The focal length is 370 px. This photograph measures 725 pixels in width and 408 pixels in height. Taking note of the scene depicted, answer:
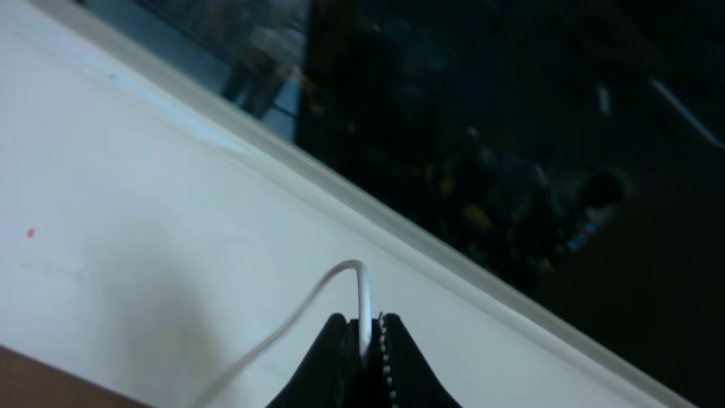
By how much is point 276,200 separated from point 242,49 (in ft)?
0.65

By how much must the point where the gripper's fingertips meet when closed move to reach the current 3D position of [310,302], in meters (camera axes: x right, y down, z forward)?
(-0.059, 0.073, 0.309)

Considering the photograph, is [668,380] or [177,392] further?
[668,380]

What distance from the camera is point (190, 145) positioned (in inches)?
13.24

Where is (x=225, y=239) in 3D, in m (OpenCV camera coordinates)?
(-0.142, 0.035, 0.374)

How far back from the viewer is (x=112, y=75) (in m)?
0.31

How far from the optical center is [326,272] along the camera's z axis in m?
0.39

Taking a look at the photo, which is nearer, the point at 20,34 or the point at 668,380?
the point at 20,34

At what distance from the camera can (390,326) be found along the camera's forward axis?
0.08 metres

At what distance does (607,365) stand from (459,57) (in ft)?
1.50

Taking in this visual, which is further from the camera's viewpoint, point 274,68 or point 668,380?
point 668,380

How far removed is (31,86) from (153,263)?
19.0 centimetres

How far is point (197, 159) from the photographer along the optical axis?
13.44 inches

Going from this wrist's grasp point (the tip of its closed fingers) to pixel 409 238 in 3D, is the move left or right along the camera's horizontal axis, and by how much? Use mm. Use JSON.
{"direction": "right", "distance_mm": 47}

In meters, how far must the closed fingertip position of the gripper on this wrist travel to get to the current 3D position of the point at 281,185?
0.28

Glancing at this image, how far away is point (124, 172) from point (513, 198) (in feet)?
1.78

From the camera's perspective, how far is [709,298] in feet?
1.91

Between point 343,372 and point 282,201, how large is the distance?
297 mm

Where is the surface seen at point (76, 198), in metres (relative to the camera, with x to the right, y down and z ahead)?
(-0.282, -0.006, 0.356)

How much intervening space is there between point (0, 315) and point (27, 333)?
0.109 ft

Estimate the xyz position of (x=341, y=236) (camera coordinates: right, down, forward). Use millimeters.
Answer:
(-24, 32, 373)

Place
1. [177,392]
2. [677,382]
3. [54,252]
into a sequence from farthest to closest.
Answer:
[677,382] → [177,392] → [54,252]

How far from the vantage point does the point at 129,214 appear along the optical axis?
363 millimetres

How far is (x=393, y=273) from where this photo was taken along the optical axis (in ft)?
1.28

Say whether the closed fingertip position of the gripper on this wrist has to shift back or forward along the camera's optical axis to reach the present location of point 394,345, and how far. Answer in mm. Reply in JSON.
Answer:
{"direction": "back", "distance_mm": 20}

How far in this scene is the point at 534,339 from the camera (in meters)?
0.44

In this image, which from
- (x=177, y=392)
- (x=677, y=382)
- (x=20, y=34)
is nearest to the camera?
(x=20, y=34)
